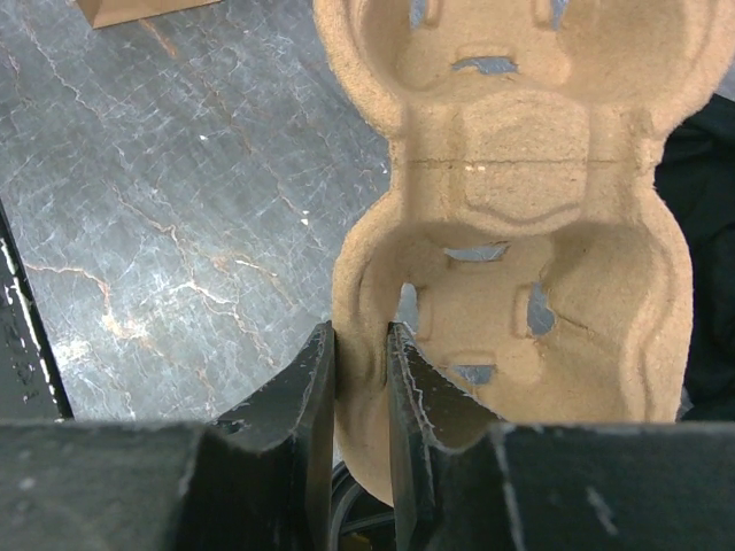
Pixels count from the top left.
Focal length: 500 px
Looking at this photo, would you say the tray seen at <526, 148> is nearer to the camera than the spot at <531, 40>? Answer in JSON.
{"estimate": true}
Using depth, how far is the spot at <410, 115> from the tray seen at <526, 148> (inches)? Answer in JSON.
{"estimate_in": 1.2}
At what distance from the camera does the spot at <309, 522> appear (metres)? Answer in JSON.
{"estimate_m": 0.066}
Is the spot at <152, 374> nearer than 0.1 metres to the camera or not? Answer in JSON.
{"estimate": false}
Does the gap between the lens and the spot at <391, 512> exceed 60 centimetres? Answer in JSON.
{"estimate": false}
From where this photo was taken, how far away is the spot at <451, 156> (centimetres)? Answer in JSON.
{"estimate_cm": 12.8}
